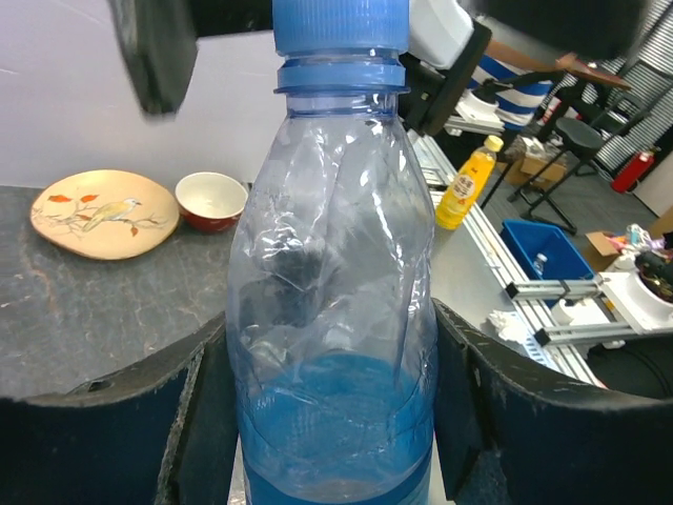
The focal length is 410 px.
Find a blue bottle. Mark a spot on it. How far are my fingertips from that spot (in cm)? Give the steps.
Where the fingertips would meet: at (338, 305), depth ~ 14.9 cm
Blue bottle: at (332, 326), depth ~ 9.4 cm
Ahead = object depth - fingertip depth = 9.4 - 14.9 = -5.5 cm
Right of the fingertips ~ -0.1 cm
Down from the fingertips ~ -0.2 cm
Straight-line distance = sqrt(ahead**2 + right**2 + down**2) = sqrt((-5.5)**2 + (-0.1)**2 + (-0.2)**2) = 5.5 cm
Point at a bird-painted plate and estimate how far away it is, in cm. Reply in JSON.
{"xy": [103, 215], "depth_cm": 64.9}
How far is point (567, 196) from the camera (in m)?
3.229
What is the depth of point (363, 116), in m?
0.097
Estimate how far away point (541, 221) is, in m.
2.769
